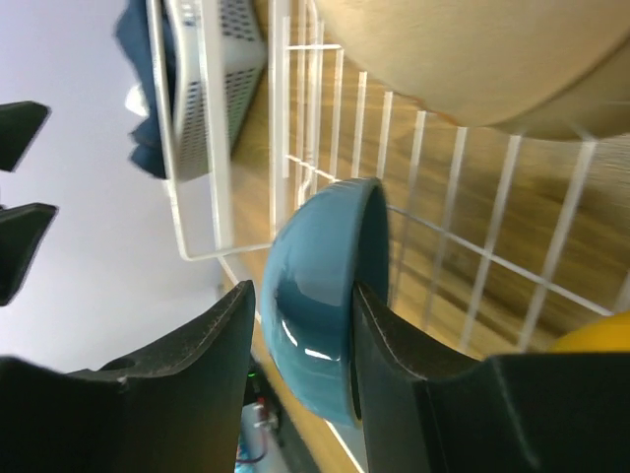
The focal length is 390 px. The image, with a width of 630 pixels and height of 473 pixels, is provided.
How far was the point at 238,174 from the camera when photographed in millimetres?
627

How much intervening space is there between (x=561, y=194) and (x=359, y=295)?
0.120 m

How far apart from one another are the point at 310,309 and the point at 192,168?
0.494m

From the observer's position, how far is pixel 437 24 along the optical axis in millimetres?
84

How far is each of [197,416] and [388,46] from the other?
0.322ft

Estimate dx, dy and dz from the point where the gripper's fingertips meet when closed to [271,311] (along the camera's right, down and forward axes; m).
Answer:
(-0.012, 0.009, 0.005)

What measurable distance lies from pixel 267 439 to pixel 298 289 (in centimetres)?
71.8

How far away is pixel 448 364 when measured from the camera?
0.071 metres

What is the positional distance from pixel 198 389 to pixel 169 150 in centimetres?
23.9

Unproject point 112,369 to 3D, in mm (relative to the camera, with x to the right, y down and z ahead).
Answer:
(-38, 24, 70)

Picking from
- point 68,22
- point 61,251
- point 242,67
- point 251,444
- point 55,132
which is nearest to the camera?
point 242,67

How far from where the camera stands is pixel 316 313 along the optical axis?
0.142 metres

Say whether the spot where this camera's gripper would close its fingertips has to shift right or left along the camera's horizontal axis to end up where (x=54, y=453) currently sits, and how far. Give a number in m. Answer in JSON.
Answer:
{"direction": "left", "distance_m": 0.023}

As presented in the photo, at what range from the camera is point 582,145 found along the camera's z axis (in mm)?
167

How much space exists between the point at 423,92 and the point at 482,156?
0.415ft

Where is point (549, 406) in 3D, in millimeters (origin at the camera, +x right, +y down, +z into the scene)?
(19, 14, 31)

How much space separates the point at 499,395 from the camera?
0.119ft

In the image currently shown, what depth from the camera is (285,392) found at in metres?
0.604

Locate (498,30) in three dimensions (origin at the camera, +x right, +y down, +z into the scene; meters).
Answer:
(0.037, -0.043, 0.079)

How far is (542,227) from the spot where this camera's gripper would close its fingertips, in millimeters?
127

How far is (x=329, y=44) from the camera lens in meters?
0.324

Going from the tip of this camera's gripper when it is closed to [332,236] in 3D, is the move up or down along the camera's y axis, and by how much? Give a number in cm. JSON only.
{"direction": "up", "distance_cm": 2.0}

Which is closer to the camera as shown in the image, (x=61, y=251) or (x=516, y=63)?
(x=516, y=63)

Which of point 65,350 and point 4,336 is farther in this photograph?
point 65,350

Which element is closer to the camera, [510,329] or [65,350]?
[510,329]

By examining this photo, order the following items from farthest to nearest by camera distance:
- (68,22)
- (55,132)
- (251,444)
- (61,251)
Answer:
(251,444)
(61,251)
(55,132)
(68,22)

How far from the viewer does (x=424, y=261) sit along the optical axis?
0.889 ft
